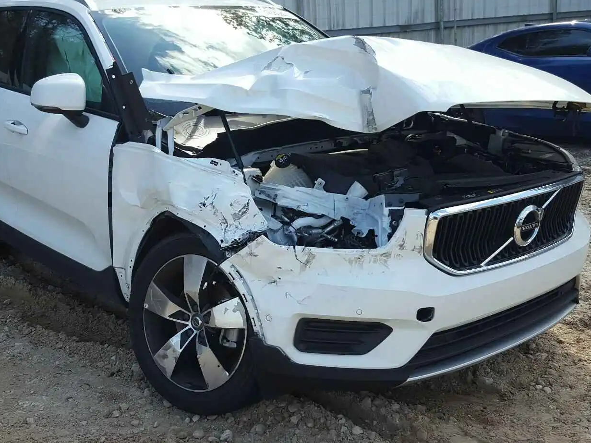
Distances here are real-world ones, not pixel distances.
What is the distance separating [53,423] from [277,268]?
1.33 meters

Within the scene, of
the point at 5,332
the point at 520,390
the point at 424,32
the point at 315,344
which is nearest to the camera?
the point at 315,344

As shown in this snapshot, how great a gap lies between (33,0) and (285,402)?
9.06 ft

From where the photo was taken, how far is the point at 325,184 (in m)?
3.23

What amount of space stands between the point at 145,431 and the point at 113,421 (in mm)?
192

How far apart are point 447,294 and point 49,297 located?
2.87 metres

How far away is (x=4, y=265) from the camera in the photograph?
5194mm

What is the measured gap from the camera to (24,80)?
4.15m

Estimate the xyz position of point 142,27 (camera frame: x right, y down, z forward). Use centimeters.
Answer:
(-80, -102, 384)

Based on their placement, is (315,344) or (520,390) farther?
(520,390)

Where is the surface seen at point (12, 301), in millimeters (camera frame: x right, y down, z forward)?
(-1821, 512, 4622)

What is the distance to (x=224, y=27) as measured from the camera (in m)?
4.16

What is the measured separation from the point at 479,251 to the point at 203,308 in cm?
114

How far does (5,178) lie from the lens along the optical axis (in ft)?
13.9

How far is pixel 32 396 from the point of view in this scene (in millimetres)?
3451

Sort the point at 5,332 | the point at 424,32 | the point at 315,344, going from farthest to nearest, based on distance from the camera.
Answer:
the point at 424,32, the point at 5,332, the point at 315,344

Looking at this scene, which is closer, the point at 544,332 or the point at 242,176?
the point at 242,176

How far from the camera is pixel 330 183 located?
10.6 feet

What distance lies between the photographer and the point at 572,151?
28.7 feet

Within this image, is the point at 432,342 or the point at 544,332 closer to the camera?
the point at 432,342

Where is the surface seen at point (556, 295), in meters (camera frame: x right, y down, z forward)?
(1.19, 0.34, 3.39)

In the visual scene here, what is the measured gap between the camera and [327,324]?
2.78 metres

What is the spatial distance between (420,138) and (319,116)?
1166 mm
